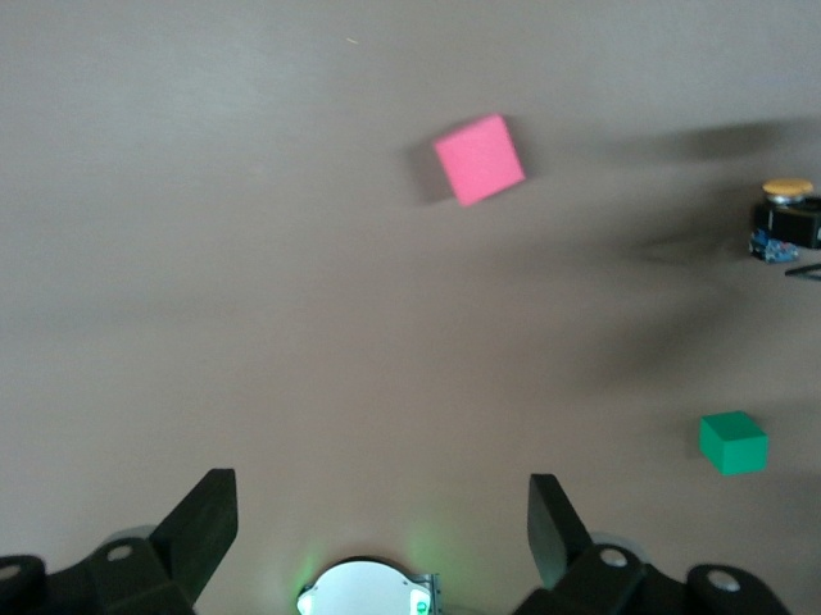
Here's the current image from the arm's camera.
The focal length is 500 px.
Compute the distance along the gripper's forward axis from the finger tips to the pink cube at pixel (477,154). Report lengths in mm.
277
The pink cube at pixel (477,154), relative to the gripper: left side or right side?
right
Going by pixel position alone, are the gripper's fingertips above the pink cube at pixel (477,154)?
no
